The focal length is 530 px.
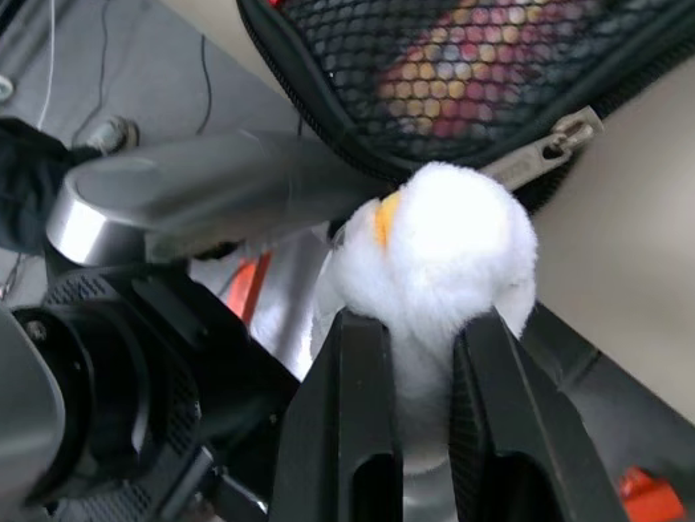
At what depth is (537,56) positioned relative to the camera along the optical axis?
12.6cm

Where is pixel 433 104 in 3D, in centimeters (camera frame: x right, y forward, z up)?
(2.2, 13.6, 4.1)

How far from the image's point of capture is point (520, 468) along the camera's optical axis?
0.201 ft

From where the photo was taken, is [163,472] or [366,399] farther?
[163,472]

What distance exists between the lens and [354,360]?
7.2 cm

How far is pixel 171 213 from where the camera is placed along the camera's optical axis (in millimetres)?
357

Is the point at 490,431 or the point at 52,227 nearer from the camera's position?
the point at 490,431

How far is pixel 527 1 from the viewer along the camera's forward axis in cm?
13.0

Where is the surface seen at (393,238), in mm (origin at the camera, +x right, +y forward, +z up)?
(7, 84, 4)

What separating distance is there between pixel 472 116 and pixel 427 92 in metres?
0.01

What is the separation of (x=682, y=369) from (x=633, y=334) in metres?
0.02

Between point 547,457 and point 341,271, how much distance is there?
0.04 m

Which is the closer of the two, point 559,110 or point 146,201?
point 559,110

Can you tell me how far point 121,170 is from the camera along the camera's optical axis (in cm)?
34.9

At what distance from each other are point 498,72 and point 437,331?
81 millimetres

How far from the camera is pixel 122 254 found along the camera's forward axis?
1.086 ft

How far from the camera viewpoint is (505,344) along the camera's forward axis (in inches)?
2.90

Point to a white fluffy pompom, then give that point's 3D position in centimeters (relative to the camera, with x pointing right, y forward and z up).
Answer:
[439,243], at (1.4, 8.1, 0.3)
